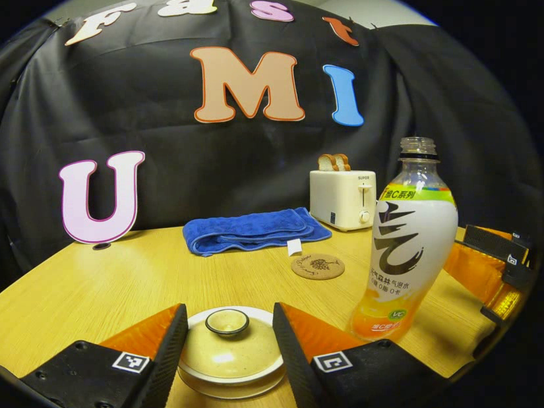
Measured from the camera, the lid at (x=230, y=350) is 0.10 m away.
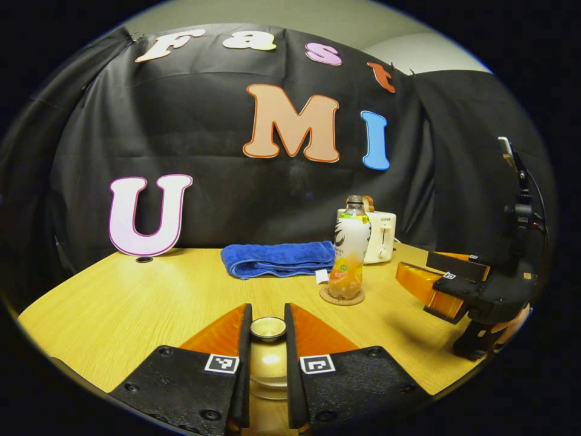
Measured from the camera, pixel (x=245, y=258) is 0.43 m away.
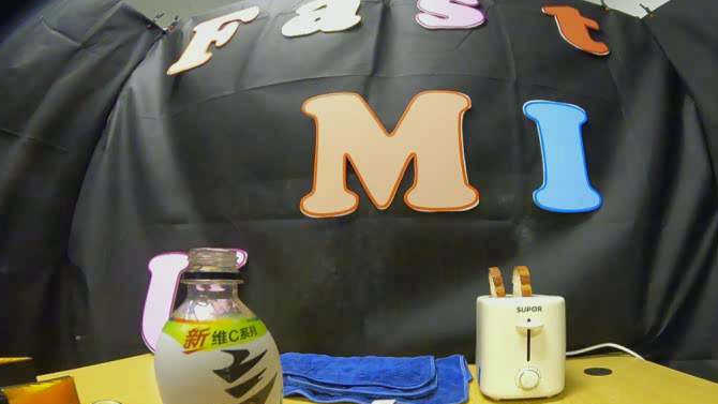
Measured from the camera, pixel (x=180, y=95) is 0.93 m away.
